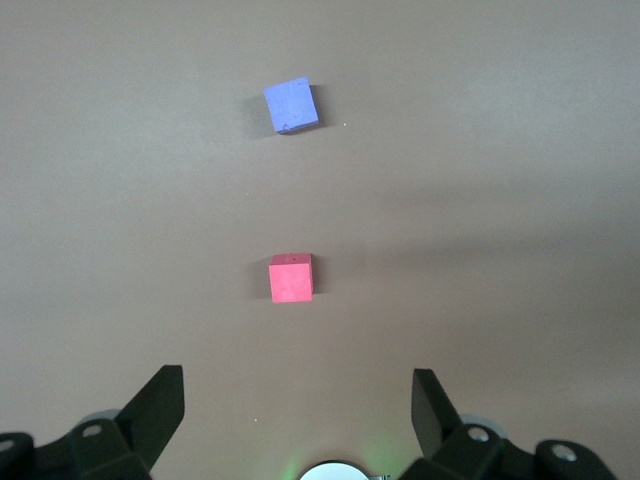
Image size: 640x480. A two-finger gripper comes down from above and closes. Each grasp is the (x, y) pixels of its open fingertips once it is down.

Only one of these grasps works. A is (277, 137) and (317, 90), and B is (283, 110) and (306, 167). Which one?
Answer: A

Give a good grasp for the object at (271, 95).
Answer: [[265, 116], [320, 100]]

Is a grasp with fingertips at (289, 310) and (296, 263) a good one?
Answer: No

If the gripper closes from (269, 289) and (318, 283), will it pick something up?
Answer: Yes

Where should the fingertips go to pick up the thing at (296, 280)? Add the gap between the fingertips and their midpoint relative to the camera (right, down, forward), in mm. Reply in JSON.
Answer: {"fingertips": [[266, 277], [318, 275]], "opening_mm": 81, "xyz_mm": [-48, 51, 608]}

